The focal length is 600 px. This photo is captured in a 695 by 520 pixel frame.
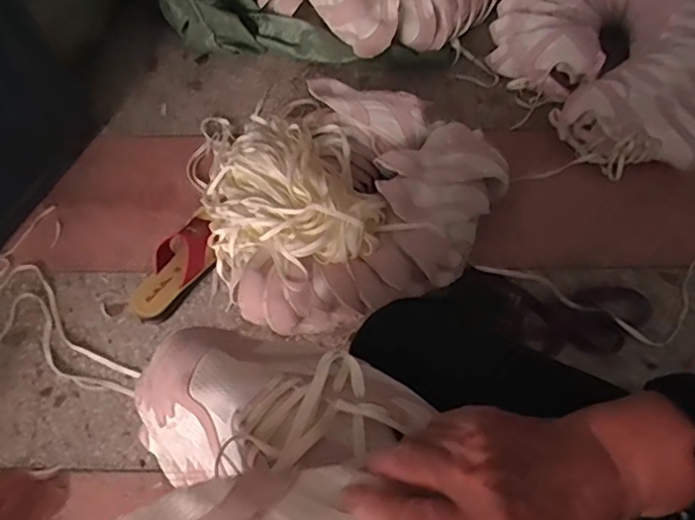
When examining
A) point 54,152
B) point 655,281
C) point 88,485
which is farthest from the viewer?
point 54,152

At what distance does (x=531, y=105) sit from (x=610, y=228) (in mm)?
303

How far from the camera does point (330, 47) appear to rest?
125.0 cm

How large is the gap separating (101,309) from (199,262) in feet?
0.618

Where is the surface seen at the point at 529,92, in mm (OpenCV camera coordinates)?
(367, -339, 1215)

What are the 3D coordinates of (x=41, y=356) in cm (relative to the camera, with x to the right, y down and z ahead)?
(-49.1, 15.5, 96.2)

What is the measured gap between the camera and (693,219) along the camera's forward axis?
108.4 cm

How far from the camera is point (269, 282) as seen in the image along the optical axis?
2.721 feet

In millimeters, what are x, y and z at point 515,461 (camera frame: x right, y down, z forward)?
(80, 96, 285)

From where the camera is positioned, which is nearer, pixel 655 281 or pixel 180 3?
pixel 655 281

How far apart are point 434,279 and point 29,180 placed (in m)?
0.730

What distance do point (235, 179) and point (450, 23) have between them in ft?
1.947

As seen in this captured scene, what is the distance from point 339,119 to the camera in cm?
99.6

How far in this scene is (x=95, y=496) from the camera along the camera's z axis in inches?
33.28

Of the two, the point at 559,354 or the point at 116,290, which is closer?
the point at 559,354

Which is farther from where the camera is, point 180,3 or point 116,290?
point 180,3

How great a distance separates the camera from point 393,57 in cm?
121.8

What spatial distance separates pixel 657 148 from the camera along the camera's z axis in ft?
3.412

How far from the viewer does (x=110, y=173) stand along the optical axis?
1.163 metres

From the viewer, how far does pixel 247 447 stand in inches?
15.98

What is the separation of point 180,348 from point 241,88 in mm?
896

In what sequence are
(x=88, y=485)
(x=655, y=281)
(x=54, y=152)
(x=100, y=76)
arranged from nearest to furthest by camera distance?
1. (x=88, y=485)
2. (x=655, y=281)
3. (x=54, y=152)
4. (x=100, y=76)

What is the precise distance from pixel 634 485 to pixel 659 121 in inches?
35.53
